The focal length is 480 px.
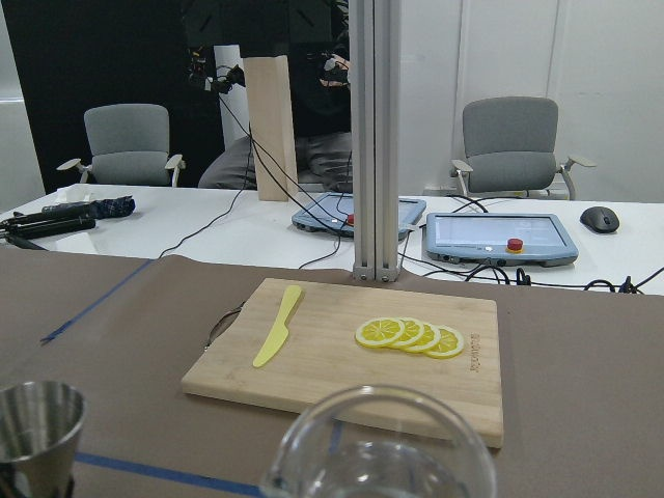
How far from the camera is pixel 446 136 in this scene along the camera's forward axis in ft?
8.220

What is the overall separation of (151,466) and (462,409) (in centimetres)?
29.4

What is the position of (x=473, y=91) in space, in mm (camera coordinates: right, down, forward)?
(699, -775, 2389)

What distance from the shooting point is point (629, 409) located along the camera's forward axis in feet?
1.558

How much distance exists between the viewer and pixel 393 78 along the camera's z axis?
1.967 ft

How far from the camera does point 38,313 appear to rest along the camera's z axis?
691mm

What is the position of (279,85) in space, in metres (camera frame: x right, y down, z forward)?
(-0.144, -0.433, 1.283)

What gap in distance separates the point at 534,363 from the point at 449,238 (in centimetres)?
52.7

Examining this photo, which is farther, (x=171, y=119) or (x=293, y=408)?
(x=171, y=119)

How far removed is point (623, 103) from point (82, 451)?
2585 millimetres

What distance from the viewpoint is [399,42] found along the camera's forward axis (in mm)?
584

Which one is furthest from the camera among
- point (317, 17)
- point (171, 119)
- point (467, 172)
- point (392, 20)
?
point (171, 119)

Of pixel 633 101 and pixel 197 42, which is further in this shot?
pixel 633 101

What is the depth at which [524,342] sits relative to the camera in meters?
0.578

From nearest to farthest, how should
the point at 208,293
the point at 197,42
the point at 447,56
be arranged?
the point at 208,293 < the point at 197,42 < the point at 447,56

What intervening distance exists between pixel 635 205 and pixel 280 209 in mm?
941

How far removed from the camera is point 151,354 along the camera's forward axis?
59.2cm

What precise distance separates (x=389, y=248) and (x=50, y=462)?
0.510 metres

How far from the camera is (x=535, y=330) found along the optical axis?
1.971ft

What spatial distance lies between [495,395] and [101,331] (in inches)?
19.73

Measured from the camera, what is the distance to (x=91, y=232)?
125.2 centimetres

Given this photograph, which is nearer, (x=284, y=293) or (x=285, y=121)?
(x=284, y=293)

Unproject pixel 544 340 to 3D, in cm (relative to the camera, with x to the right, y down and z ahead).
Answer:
(25.5, 11.3, 58.1)
